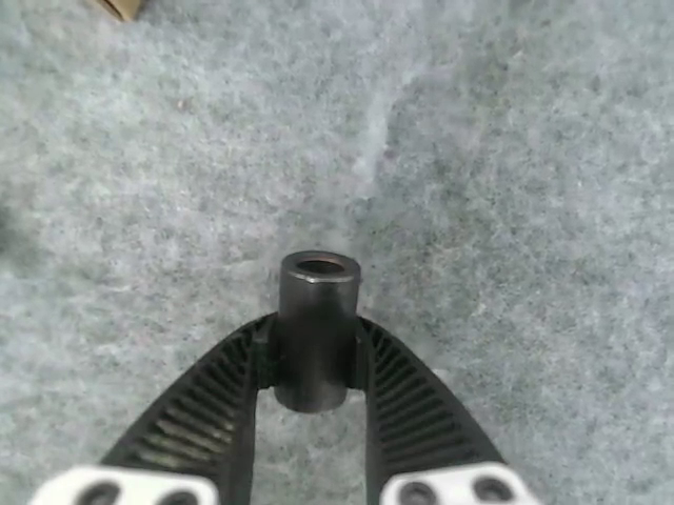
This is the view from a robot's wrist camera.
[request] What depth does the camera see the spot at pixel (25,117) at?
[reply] Approximately 13cm.
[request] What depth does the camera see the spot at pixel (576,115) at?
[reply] Approximately 14cm.
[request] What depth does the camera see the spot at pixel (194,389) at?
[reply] Approximately 9cm.
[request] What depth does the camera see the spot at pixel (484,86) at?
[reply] Approximately 14cm.
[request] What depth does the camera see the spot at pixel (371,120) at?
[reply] Approximately 14cm.
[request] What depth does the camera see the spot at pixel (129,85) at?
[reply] Approximately 13cm.
